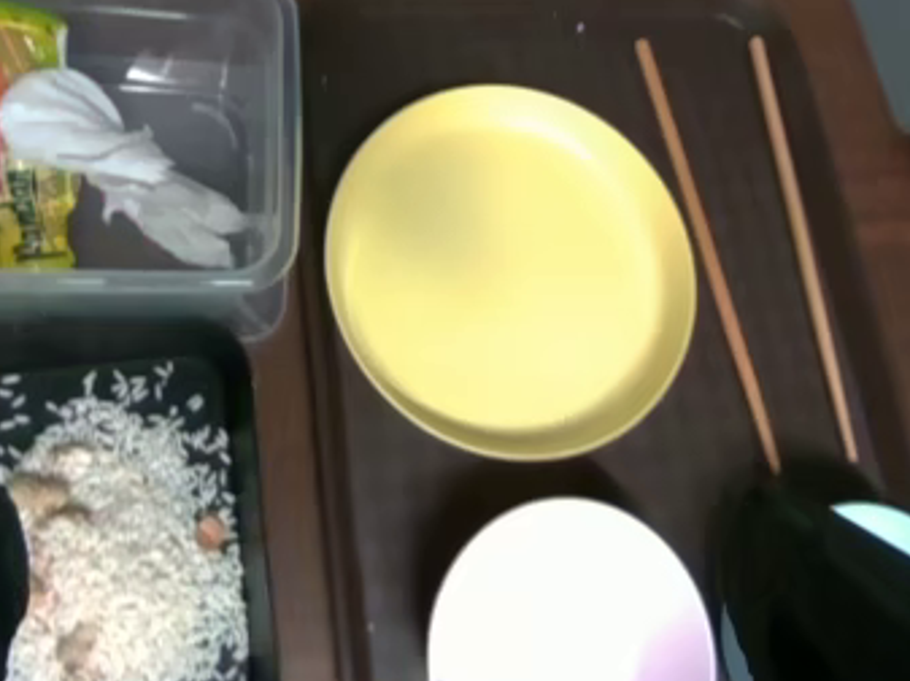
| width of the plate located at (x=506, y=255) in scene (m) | 0.184 |
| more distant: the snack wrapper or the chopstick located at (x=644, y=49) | chopstick |
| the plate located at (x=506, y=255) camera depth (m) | 0.437 |
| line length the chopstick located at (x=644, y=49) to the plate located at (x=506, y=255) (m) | 0.151 |
